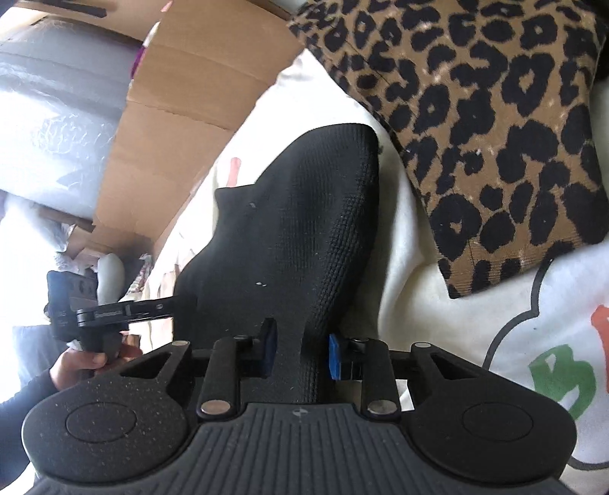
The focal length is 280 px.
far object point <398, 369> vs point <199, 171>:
Point <199, 171>.
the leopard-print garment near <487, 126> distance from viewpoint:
9.5 centimeters.
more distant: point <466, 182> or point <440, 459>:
Point <466, 182>.
